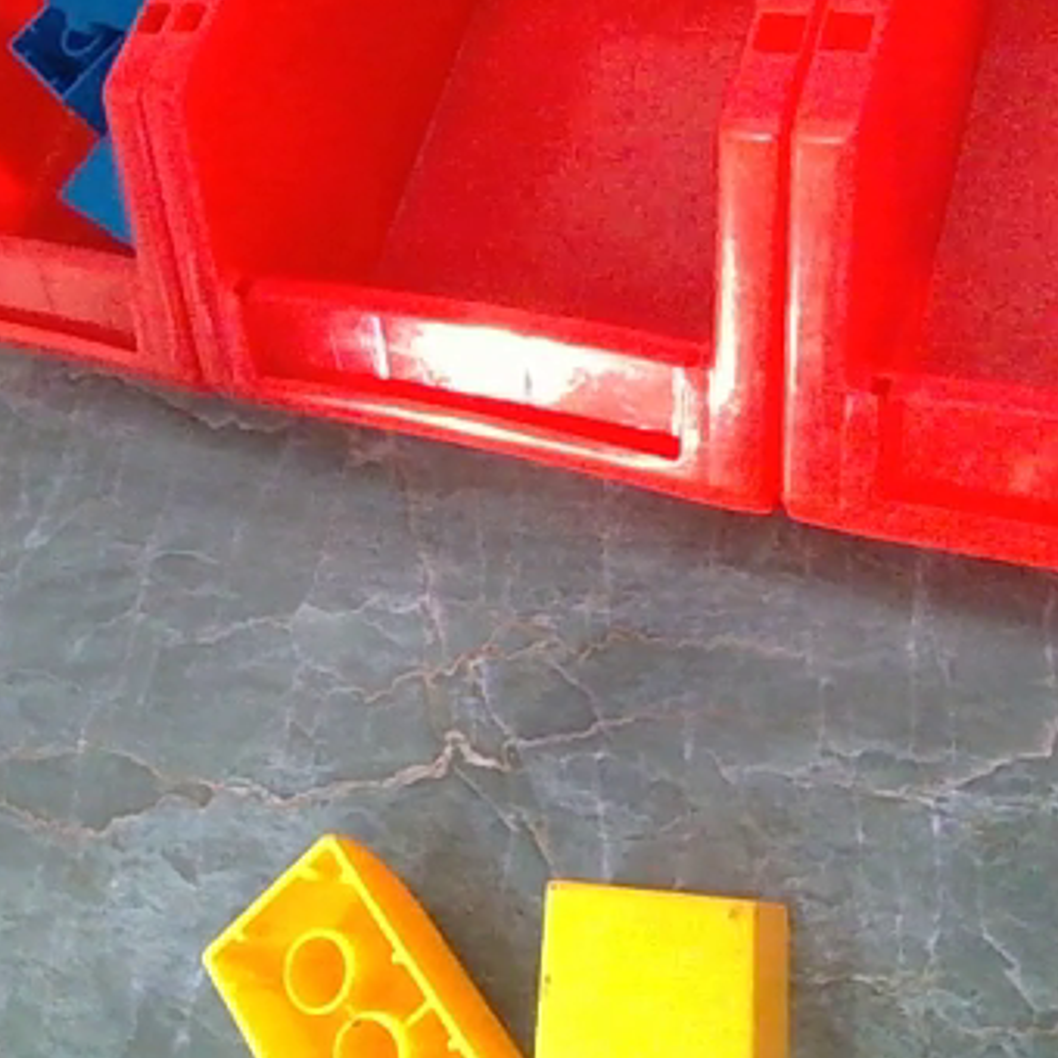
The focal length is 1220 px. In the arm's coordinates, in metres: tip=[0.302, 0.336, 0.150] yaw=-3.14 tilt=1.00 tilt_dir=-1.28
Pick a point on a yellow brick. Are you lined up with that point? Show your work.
Yellow brick: at (664, 1006)
Going straight down, the gripper lands at: (766, 899)
Error right in the picture ≈ -0.014 m
Error up in the picture ≈ -0.014 m
Picture right, in the arm's axes = (cos(yaw), sin(yaw)) = (cos(-3.14), sin(-3.14)) = (-1.000, -0.002)
Picture up, in the arm's axes = (-sin(yaw), cos(yaw)) = (0.002, -1.000)
Move = error right * picture right + error up * picture up = -0.014 * (-1.000, -0.002) + (-0.014) * (0.002, -1.000) = (0.014, 0.014) m
New position = tip + move = (0.302, 0.336) + (0.014, 0.014) = (0.316, 0.350) m
Length of the move = sqrt(0.014^2 + 0.014^2) = 0.01980 m
Lined up (within 0.02 m)? 0.01980 < 0.02, so yes
